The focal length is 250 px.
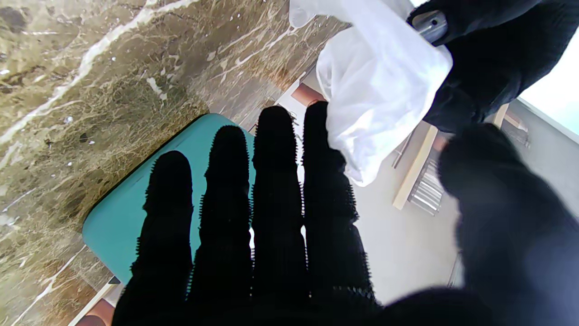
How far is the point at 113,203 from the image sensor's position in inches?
10.45

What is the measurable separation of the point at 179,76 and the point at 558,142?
1.465 m

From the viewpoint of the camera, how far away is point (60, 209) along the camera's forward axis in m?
0.230

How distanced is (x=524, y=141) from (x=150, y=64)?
4.310 feet

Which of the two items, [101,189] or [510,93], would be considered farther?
[101,189]

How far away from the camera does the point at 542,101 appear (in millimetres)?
1038

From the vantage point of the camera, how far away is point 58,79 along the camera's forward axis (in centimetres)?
15.4

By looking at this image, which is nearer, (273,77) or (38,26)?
(38,26)

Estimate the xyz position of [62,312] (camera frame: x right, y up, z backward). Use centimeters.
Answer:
(-33.9, -23.3, -37.5)

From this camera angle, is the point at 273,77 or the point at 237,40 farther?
the point at 273,77

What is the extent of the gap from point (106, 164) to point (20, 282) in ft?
0.505

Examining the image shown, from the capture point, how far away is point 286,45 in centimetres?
44.1

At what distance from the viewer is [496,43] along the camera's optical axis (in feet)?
0.454

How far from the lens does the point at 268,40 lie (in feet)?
1.214

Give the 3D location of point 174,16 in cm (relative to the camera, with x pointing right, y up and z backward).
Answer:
(-8.6, 11.8, -19.9)

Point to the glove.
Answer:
(380, 90)

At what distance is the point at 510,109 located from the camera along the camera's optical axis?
1021 millimetres

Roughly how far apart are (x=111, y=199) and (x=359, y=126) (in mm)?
281
